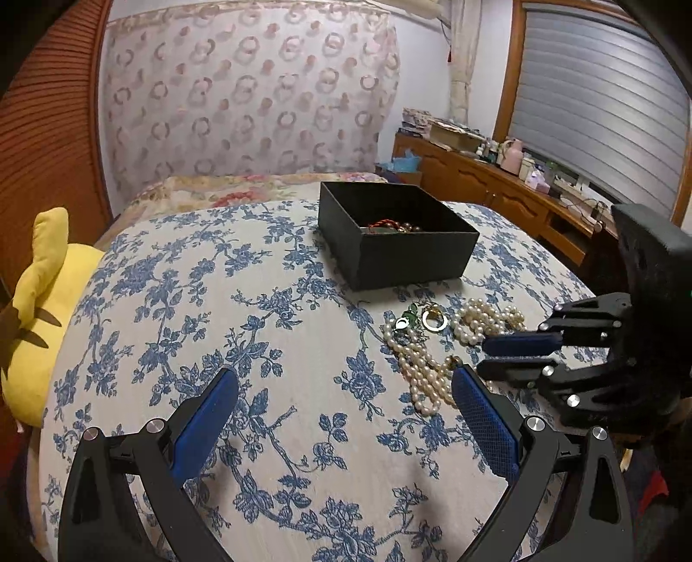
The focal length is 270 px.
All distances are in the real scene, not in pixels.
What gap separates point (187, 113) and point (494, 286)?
210.3 cm

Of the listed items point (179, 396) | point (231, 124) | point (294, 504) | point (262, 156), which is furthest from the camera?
point (262, 156)

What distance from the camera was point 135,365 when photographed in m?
0.14

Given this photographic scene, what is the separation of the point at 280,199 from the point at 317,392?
105.6 cm

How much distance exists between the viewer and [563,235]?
0.97m

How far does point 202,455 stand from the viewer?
6.8 cm

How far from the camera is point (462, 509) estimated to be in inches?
3.99

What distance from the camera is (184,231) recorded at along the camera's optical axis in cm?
27.9

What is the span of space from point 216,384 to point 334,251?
0.19m

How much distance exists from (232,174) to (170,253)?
6.272ft

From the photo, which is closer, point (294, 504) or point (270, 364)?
point (294, 504)

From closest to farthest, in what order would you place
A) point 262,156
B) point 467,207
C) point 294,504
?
point 294,504
point 467,207
point 262,156

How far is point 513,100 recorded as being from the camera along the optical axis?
4.236 ft

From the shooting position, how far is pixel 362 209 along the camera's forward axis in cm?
31.3

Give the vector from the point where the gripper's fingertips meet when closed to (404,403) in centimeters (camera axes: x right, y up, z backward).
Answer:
(3.7, -3.4, -2.5)

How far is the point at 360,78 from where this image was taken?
157.2 centimetres

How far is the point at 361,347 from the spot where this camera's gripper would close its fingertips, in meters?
0.06

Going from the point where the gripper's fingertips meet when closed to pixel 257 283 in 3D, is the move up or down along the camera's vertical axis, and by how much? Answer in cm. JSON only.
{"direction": "up", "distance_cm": 4.4}

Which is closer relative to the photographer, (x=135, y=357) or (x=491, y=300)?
(x=135, y=357)

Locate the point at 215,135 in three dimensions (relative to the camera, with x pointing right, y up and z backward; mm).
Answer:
(-953, 1163, -1529)

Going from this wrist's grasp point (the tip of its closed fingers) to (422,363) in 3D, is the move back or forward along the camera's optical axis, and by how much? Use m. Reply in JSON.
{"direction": "forward", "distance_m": 0.044}

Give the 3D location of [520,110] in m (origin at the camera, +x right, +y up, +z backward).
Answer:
(1.306, 1.373, -1.290)

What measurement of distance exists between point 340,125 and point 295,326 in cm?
212.5

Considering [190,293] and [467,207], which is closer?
[190,293]

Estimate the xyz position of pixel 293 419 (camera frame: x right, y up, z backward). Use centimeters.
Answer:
(-3.0, -7.2, -13.9)

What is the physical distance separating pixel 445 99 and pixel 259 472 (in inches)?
107.51

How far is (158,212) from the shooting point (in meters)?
0.84
